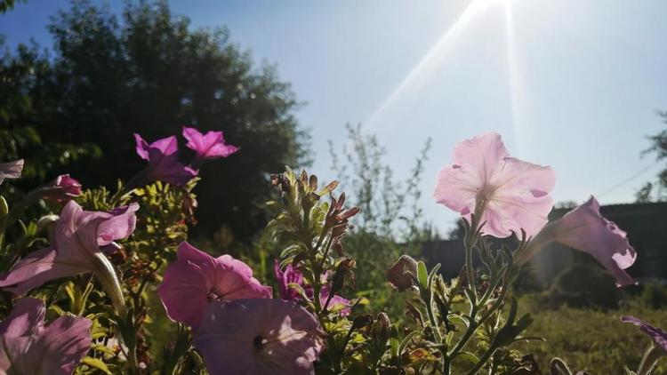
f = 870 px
Operator: What is the direct line distance between the flower trumpet shape at (495, 187) and the flower bud at (62, 188)? Give it in centimetres.
Robot: Approximately 27.3 cm.
Operator: What is the direct line distance between the spot at (518, 202) and the spot at (323, 238)? Give it in centimetres.
Robot: Approximately 11.7 cm.
Operator: What is the direct line distance between the spot at (62, 266) and the spot at (621, 267)? Give it in centimetres.
Robot: Approximately 30.1 cm.
Operator: depth of the flower trumpet shape at (495, 187)
Give it in centimetres.
Robot: Approximately 50.5 cm.
Operator: The flower bud at (62, 188) is less than 140 cm from camera, true? Return a boolean.
Robot: True
Operator: Distance of the spot at (621, 267) from camera < 24 cm? Return a boolean.
Robot: False
